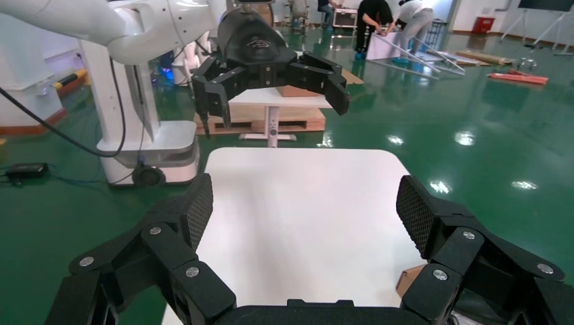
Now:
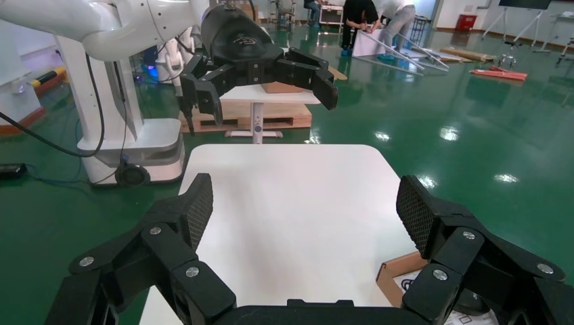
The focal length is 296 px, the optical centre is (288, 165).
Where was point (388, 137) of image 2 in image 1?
[401, 142]
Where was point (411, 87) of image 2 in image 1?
[426, 91]
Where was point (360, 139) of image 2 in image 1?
[374, 143]
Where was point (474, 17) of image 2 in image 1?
[492, 19]
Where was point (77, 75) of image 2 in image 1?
[99, 78]
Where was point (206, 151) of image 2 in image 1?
[223, 154]
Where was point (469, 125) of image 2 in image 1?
[486, 130]
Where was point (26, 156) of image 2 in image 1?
[48, 156]
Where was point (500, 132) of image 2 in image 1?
[519, 137]
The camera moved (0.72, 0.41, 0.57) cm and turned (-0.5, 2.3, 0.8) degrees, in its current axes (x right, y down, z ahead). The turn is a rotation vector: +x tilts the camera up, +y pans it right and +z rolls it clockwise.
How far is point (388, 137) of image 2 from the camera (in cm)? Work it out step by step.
In image 1: (401, 142)
Lens distortion: small
Corrected for the turn = (401, 142) rotated by (0.5, -2.3, -0.8) degrees = (387, 138)
Parallax in x = 387 - 388 = -1 px, too small to triangulate
Depth by eye ~ 248.1 cm
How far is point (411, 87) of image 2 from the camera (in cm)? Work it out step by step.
In image 1: (426, 91)
Lens distortion: small
Corrected for the turn = (426, 91) rotated by (0.5, -2.3, -0.8) degrees = (411, 88)
Parallax in y = 88 - 87 = 1 px, too small to triangulate
Depth by eye ~ 346.8 cm
